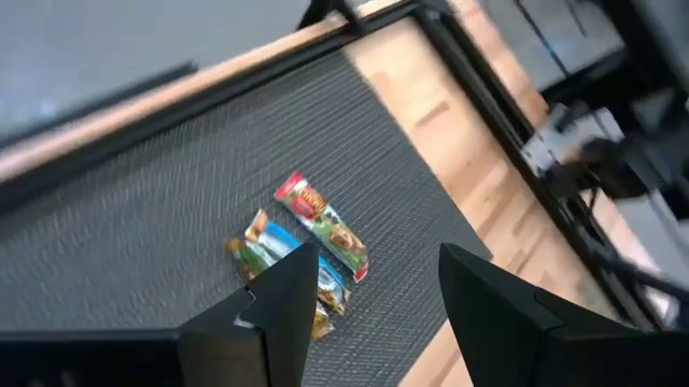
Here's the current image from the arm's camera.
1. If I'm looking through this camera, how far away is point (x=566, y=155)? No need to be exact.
0.58 metres
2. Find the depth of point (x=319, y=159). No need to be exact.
0.41 metres
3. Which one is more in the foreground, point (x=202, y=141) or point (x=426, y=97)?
Point (x=202, y=141)
